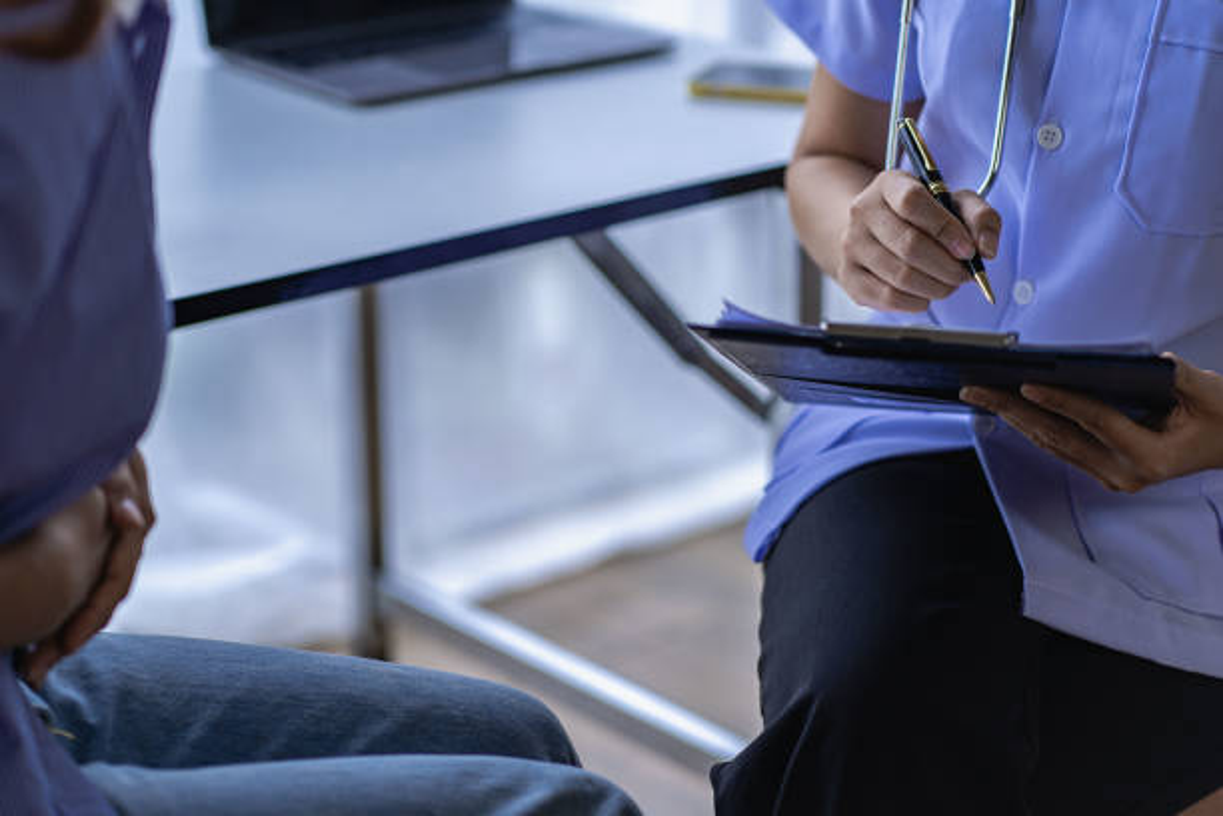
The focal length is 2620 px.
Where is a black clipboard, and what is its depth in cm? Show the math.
Position in the image: (930, 365)
Endpoints: (690, 325), (1170, 381)
Apparent size = sqrt((1170 - 690)**2 + (381 - 325)**2) = 483 px
Actual size ~ 31.3 cm
Depth = focal length * actual size / apparent size = 2620 * 31.3 / 483 = 169.8 cm
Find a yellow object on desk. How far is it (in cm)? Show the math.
Position in the image: (754, 83)
Endpoints: (692, 81), (810, 83)
Apparent size = sqrt((810 - 692)**2 + (83 - 81)**2) = 118 px
Actual size ~ 10.6 cm
Depth = focal length * actual size / apparent size = 2620 * 10.6 / 118 = 235.4 cm
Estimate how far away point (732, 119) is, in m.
2.271
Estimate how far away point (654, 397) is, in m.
3.274
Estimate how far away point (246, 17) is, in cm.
240.7
